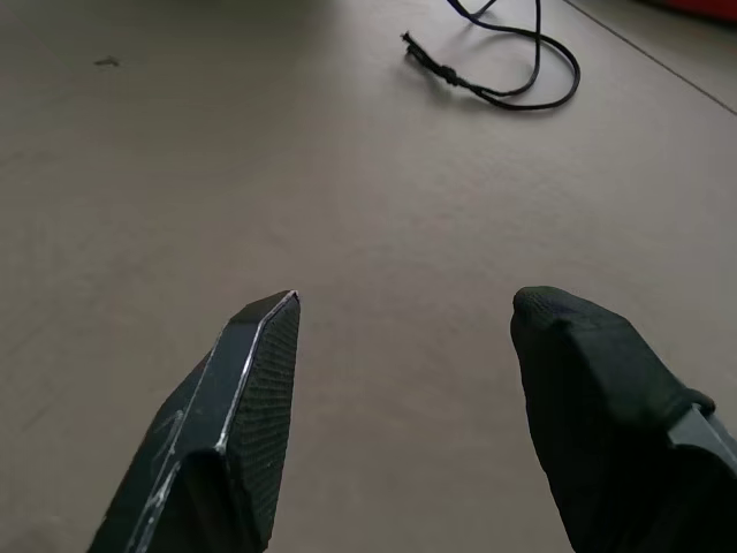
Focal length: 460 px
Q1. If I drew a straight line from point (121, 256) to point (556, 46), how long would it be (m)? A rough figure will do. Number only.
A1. 0.27

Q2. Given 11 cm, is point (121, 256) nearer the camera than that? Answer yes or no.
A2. No

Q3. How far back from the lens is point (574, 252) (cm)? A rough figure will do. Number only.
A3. 20

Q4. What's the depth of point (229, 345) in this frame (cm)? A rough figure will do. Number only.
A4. 7

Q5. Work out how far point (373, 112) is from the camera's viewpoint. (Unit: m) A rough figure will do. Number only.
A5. 0.23

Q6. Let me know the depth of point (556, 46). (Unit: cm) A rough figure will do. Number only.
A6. 28

